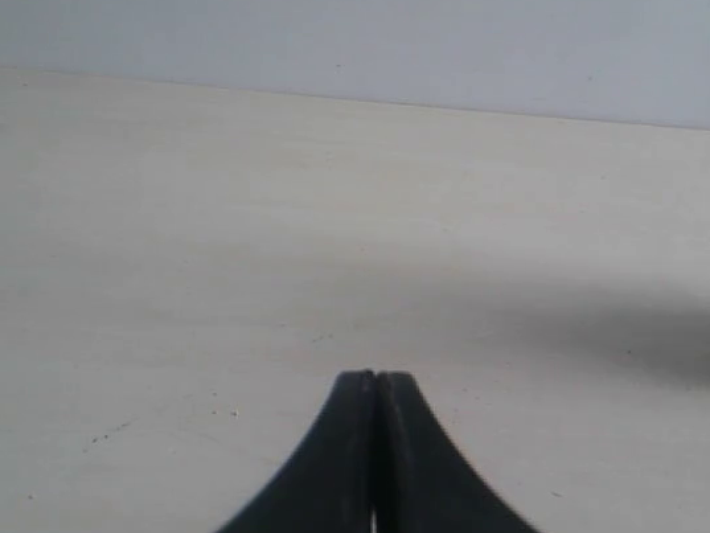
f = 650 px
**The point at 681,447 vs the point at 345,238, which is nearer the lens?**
The point at 681,447.

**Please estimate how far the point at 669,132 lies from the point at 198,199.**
~18.7 inches.

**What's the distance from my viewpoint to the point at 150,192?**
~19.4 inches.

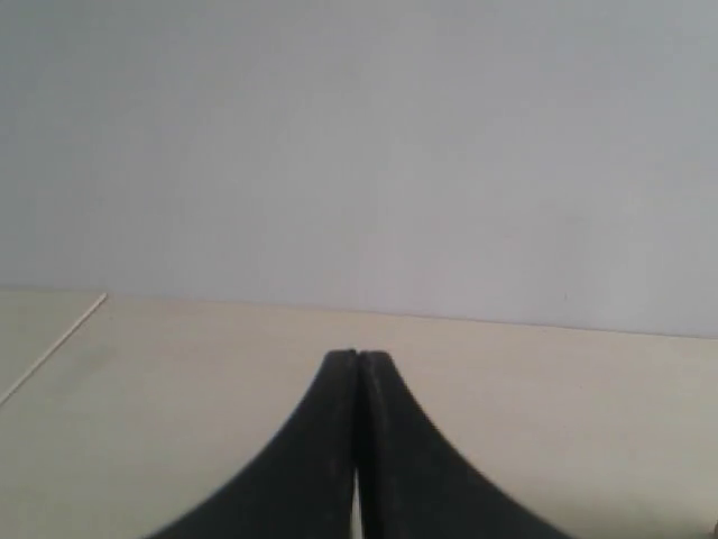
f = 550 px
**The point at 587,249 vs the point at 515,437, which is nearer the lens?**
The point at 515,437.

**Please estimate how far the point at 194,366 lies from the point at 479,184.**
~14.7 inches.

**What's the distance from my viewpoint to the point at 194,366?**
~23.7 inches.

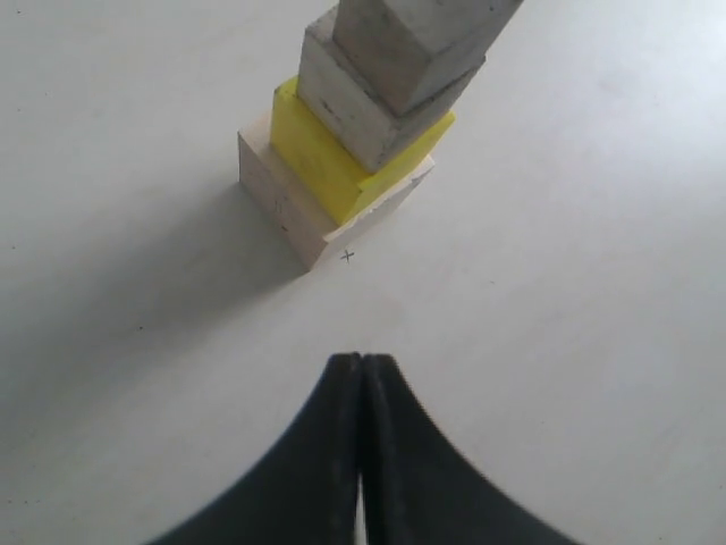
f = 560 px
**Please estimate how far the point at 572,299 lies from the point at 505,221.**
~2.9 inches.

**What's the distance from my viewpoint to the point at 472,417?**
~14.6 inches.

